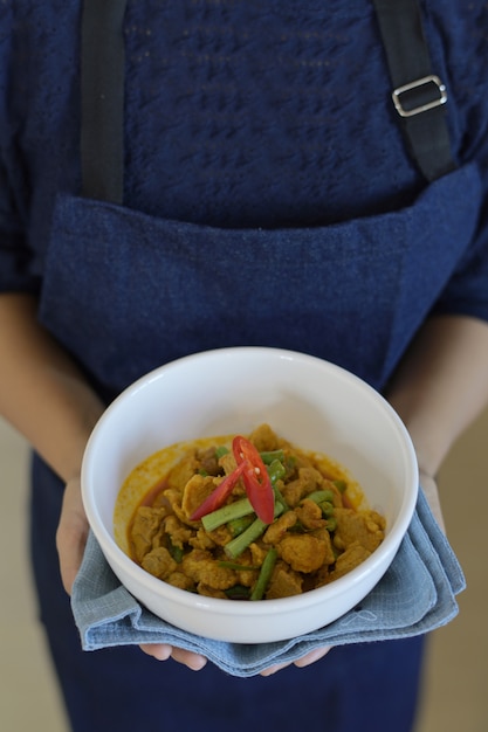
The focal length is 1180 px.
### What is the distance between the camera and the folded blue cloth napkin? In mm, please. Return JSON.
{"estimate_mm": 606}

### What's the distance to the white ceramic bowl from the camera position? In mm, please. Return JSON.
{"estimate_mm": 705}

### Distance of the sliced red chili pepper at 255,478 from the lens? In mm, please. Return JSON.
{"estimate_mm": 617}

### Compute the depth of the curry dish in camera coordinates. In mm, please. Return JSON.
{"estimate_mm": 621}

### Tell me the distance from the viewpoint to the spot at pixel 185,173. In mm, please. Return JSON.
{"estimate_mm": 700}

